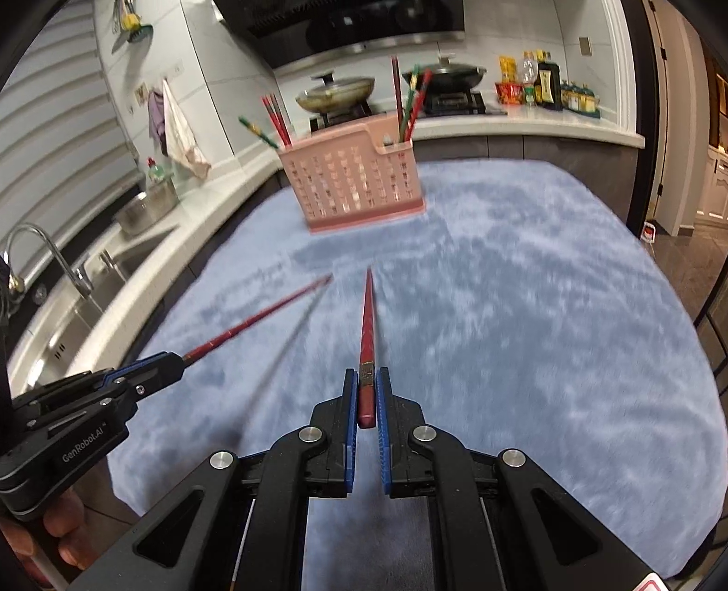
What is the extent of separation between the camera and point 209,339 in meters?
0.31

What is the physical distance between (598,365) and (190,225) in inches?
28.72

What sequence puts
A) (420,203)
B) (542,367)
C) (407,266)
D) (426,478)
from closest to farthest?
(426,478) → (542,367) → (407,266) → (420,203)

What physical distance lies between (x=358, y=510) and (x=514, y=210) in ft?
1.25

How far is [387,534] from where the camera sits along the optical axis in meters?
0.13

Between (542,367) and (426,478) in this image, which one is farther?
(542,367)

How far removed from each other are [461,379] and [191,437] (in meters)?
0.25

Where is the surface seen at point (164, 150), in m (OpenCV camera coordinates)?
(-0.741, -0.548, 0.774)

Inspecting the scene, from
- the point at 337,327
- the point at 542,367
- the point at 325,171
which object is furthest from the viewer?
the point at 325,171

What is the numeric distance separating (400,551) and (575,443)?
13.4cm

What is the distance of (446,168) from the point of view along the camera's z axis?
0.53 metres

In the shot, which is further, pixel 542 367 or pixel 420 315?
pixel 420 315

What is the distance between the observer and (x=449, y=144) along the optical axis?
76.0cm

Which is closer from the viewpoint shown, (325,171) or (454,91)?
(325,171)

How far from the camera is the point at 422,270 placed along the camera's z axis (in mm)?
302

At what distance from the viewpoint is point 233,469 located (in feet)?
0.18

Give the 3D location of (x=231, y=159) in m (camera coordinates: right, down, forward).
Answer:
(-0.465, -0.483, 0.852)

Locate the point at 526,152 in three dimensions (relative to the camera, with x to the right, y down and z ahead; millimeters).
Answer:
(511, -458, 722)

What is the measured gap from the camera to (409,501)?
146mm

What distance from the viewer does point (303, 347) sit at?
270 mm

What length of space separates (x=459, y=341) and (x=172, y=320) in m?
0.41

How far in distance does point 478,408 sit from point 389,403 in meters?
0.12

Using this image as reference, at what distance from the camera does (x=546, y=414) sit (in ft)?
0.52
